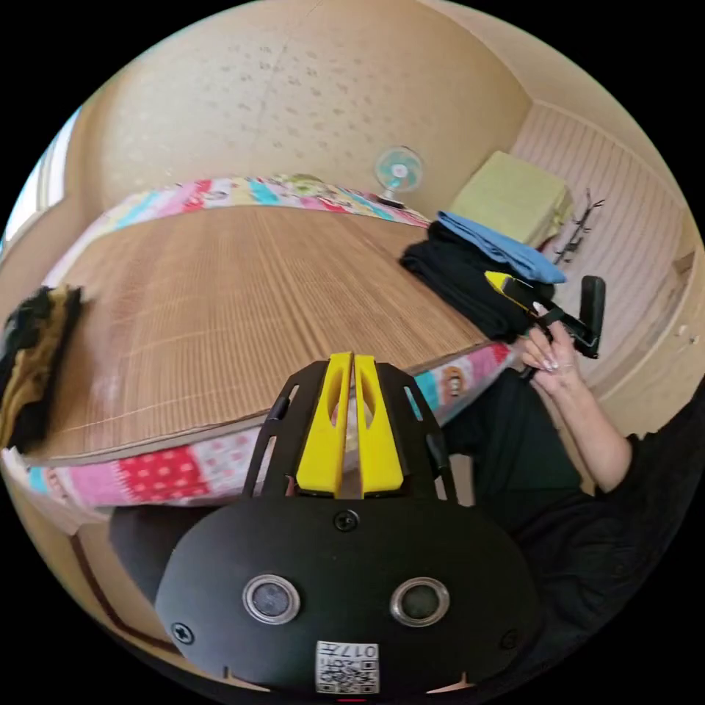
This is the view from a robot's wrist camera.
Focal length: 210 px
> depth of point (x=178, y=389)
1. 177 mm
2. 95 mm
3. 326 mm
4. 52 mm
1
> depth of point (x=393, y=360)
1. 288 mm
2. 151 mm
1
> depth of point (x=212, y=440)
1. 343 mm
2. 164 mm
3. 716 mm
2
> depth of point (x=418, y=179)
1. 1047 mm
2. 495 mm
1
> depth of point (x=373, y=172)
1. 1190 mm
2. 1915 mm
1
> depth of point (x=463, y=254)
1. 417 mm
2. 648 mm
1
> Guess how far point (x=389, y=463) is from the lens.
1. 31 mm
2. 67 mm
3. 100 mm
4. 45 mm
2
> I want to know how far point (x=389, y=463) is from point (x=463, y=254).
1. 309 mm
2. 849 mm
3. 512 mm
3
